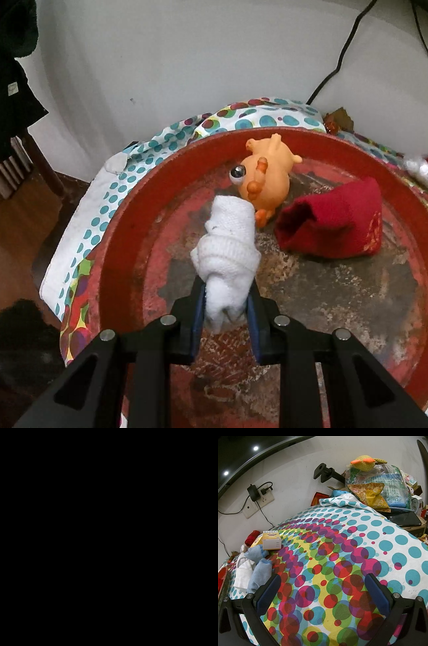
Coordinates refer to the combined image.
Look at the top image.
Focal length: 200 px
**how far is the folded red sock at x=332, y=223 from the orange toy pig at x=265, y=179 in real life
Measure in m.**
approximately 0.061 m

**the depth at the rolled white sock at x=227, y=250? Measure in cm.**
approximately 10.9 cm

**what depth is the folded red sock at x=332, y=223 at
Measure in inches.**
approximately 4.4 in

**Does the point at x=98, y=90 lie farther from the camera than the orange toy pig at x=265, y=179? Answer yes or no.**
yes

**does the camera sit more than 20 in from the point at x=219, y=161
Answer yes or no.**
no

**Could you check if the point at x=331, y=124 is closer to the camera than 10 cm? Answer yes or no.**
no

